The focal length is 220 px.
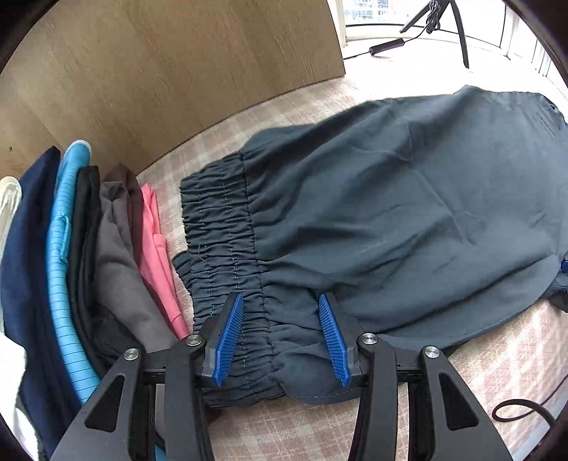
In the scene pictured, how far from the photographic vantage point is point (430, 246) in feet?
0.405

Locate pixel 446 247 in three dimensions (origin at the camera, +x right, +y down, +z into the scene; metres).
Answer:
(0.116, 0.006, 0.121)

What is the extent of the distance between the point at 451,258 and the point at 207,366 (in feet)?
0.506

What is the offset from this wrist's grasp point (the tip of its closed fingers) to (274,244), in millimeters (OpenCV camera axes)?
(-4, -32, 9)

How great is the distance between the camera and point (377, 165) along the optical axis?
14.0 centimetres

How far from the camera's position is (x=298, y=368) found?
106 millimetres

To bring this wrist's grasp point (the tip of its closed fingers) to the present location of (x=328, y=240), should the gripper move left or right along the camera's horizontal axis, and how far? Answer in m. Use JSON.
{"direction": "right", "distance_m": 0.031}

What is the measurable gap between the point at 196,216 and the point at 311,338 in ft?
0.381

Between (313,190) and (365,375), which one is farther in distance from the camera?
(313,190)

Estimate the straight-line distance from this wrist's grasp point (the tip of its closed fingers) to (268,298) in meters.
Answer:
0.007

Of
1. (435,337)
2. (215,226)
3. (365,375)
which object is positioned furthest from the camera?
(215,226)

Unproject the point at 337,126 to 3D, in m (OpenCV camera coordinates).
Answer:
(0.047, -0.094, 0.160)

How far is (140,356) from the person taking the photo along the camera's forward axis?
0.207ft

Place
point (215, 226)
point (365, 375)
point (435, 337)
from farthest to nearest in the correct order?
point (215, 226), point (435, 337), point (365, 375)

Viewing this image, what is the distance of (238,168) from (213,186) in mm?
24

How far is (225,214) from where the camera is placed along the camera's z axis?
0.504ft

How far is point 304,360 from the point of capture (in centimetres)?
10.8

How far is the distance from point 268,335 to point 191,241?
0.087 meters

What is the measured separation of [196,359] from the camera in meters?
0.069

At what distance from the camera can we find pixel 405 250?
12.3cm

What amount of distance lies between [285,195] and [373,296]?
0.292 feet

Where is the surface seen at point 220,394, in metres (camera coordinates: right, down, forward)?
(-0.037, 0.096, 0.107)

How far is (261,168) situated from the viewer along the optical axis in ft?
0.529

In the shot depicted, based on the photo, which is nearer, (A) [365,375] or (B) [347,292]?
(A) [365,375]

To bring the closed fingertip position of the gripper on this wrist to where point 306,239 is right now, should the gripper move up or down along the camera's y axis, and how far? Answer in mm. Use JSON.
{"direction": "up", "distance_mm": 35}

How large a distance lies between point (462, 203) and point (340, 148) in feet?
0.360

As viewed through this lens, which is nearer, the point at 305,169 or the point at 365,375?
the point at 365,375
